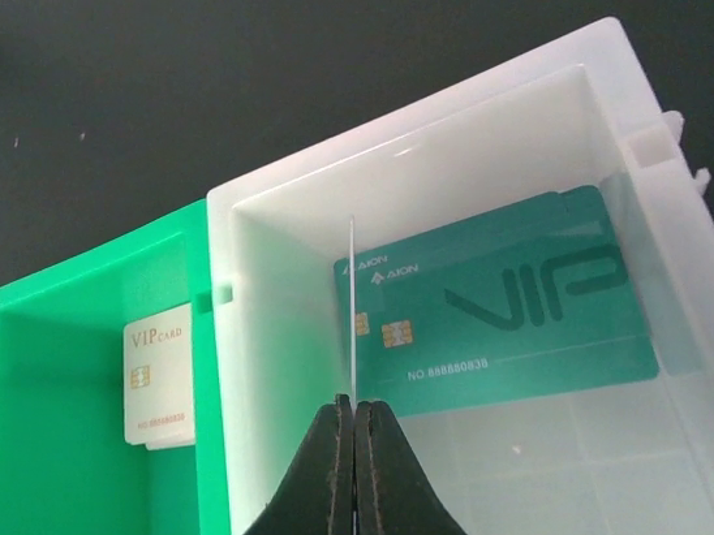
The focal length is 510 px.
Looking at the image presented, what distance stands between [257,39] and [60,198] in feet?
0.571

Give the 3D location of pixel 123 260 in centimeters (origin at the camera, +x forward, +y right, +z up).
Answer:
(17.2, -8.1, 0.2)

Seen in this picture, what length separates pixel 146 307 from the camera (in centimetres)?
22.0

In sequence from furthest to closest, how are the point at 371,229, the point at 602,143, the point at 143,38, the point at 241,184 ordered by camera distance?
the point at 143,38
the point at 371,229
the point at 241,184
the point at 602,143

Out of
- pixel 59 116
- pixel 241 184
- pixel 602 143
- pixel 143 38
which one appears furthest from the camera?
pixel 59 116

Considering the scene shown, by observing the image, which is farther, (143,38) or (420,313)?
(143,38)

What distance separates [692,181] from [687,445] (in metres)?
0.094

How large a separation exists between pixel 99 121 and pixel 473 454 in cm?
31.4

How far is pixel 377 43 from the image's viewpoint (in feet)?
0.809

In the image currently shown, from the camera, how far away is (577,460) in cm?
16.6

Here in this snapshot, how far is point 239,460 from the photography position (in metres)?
0.129

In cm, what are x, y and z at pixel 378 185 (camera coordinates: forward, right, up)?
(15.0, 0.6, 2.4)

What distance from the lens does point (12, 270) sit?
1.120 ft

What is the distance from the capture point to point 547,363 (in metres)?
0.156

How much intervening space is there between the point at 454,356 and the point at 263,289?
0.066m

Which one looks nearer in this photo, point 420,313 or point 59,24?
point 420,313

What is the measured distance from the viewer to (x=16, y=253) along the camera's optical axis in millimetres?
344

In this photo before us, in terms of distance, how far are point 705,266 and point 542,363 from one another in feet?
0.221

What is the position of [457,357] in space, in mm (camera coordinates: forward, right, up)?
(167, 33, -29)

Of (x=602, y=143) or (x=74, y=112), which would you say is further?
(x=74, y=112)

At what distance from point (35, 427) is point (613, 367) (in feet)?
0.685

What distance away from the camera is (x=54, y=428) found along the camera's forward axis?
0.667 ft

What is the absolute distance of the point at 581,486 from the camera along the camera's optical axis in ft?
0.536
